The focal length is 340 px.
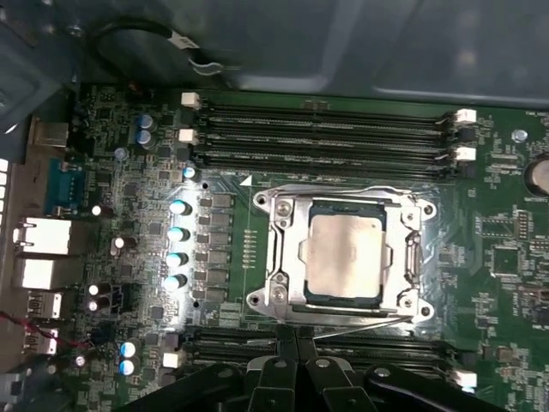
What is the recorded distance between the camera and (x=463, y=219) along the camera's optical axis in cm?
19.1

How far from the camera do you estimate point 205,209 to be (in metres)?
0.19

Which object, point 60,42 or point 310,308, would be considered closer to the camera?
point 60,42

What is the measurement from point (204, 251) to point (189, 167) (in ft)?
0.15

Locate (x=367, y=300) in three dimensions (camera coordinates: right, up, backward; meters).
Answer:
(0.051, -0.049, -0.184)

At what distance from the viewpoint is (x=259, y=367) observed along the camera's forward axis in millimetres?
113

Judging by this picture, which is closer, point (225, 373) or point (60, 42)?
point (225, 373)

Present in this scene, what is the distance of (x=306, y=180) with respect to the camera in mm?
192

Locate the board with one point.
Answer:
(515, 257)

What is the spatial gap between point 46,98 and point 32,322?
111 mm

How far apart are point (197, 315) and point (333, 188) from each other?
10.3 cm

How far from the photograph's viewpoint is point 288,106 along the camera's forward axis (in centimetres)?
19.5

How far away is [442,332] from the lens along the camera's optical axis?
186 millimetres

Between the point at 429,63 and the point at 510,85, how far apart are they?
0.05 metres

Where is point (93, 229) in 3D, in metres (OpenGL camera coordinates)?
(-0.097, -0.011, -0.184)

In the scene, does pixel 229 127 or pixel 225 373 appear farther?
pixel 229 127

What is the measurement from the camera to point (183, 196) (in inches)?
7.56

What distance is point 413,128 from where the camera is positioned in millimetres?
193
